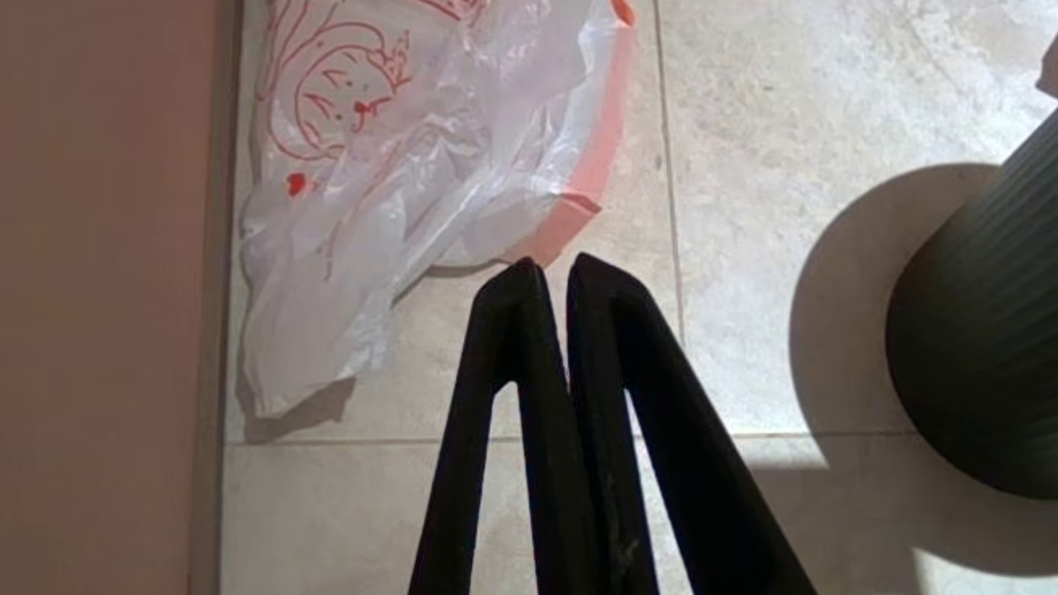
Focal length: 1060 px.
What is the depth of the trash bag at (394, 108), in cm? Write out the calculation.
Real size ≈ 23.9 cm
Edge pixels: (255, 97), (620, 127)
Apparent size = √((620 - 255)² + (127 - 97)²) = 366 px
Depth = focal length × real size / apparent size = 1060 × 23.9 / 366 = 69.2 cm
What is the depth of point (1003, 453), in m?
0.615
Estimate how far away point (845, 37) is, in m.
0.757
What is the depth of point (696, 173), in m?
0.732
